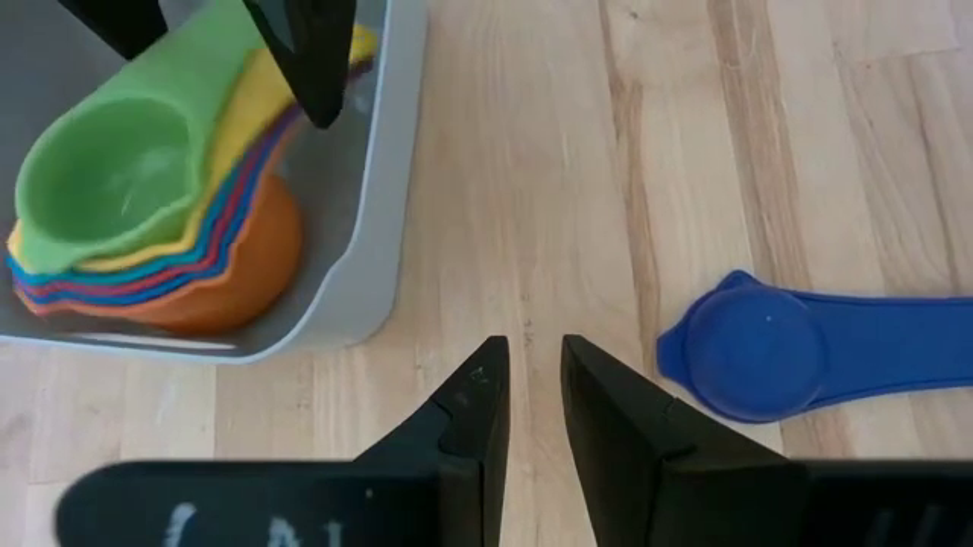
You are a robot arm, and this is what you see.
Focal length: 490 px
Input: How far across, left or right, is the green measuring cup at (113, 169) from the jaws?
Output: Left by 14.2 centimeters
Input: How far away along the pointing direction is the green measuring cup from the gripper fingertips?
Output: ~7.6 centimeters
